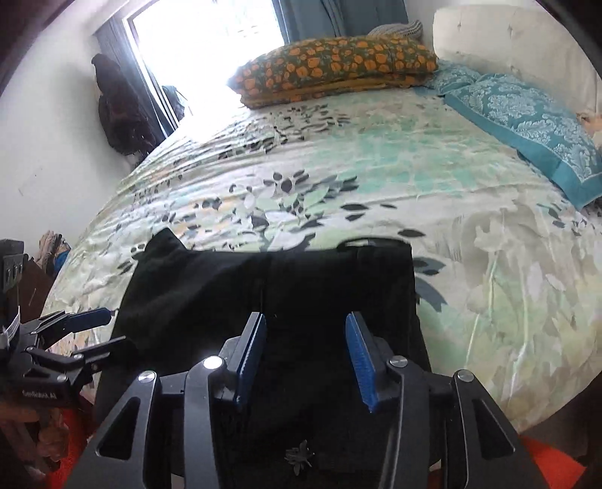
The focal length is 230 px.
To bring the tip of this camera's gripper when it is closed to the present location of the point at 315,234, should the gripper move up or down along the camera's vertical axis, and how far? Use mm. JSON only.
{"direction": "up", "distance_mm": 66}

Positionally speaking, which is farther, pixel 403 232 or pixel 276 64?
pixel 276 64

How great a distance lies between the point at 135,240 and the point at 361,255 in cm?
46.6

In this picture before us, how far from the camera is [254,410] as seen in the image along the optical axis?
0.123m

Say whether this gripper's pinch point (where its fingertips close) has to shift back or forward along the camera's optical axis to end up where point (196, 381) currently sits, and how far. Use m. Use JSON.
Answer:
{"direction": "back", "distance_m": 0.067}

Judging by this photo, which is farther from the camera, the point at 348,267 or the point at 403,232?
the point at 403,232

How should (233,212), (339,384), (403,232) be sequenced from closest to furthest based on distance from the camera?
(339,384) < (403,232) < (233,212)

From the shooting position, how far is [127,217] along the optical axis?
1.672 ft

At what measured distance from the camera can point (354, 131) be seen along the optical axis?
0.508m

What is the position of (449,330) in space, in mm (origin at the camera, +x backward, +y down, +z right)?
(-165, 61, 124)

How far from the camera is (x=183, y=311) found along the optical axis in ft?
0.561

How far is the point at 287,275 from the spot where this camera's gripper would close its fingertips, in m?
0.045

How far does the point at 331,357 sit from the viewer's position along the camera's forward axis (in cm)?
13.4

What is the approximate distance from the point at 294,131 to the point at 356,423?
0.685 meters

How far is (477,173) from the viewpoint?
0.969ft

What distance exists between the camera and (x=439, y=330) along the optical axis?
16.8 centimetres

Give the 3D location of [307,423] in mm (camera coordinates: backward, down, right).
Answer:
(-113, 98, 2)

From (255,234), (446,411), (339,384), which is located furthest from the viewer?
(255,234)

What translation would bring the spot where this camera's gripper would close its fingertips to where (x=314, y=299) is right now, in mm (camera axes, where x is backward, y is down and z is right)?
(-23, -10, 5)

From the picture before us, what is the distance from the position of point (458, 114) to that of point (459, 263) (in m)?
0.652

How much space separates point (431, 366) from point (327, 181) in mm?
311

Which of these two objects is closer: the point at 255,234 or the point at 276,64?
the point at 255,234

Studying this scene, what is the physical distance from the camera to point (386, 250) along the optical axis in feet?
0.495

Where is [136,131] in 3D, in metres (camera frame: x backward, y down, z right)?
(-1.725, -1.370, -1.804)

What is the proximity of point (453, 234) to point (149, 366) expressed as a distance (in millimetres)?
340

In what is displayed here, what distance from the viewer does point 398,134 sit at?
455 millimetres

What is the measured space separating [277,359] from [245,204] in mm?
291
